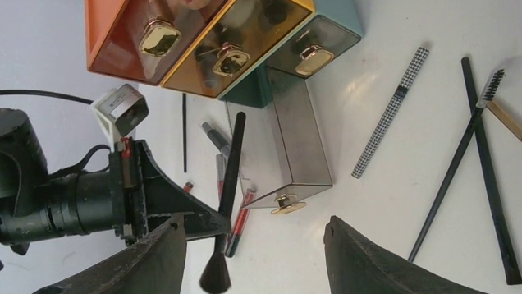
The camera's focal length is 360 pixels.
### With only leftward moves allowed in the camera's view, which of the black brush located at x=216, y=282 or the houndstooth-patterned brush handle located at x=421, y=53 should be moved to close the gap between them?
the houndstooth-patterned brush handle

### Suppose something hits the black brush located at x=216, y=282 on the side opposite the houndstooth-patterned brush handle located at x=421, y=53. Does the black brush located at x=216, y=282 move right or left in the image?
right

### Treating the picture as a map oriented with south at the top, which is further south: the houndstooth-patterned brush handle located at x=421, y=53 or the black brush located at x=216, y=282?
the houndstooth-patterned brush handle

